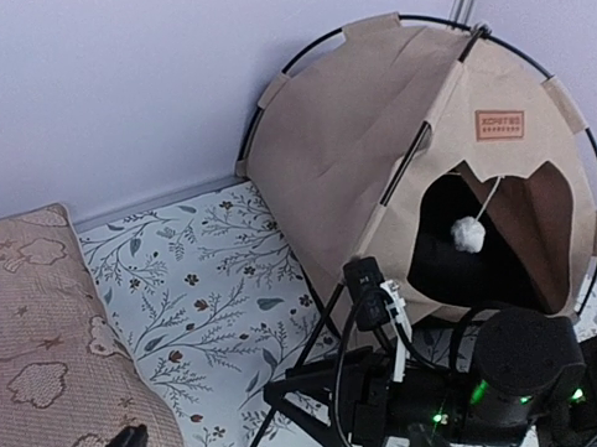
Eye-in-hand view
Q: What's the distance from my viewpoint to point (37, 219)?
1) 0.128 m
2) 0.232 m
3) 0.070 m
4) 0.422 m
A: 4
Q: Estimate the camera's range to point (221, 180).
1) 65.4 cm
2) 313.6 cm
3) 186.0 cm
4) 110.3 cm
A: 1
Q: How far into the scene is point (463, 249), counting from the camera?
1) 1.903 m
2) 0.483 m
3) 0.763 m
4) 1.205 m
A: 2
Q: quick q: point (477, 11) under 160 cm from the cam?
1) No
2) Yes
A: 2
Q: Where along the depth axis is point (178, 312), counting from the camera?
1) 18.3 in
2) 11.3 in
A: 1
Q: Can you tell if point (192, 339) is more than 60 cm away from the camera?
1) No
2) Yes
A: 1
